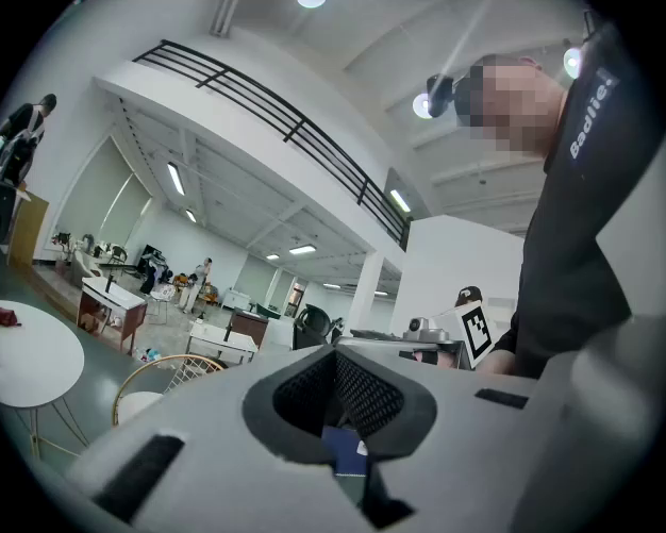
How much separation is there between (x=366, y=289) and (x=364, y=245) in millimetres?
750

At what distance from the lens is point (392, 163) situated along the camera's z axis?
133.24 inches

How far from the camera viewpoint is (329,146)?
7.523ft

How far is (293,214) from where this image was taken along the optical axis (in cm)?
278.8

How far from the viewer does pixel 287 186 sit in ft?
6.002

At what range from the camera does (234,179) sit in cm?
234.6

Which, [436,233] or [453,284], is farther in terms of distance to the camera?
[436,233]

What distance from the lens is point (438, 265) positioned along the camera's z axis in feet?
8.915

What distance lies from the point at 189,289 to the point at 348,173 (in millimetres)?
4562

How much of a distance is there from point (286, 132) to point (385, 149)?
2.517 meters

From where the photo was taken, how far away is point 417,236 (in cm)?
324.3

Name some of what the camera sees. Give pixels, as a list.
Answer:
- chair [167, 378]

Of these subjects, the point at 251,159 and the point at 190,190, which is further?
the point at 190,190

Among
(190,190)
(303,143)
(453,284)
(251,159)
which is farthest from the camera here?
(190,190)

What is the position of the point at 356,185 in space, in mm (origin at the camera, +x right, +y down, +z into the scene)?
(420, -1419, 2618)

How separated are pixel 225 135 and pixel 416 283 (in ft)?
12.053

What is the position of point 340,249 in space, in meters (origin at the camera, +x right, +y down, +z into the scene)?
(0.195, -0.418, 3.892)

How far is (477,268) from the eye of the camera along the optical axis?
223.6cm
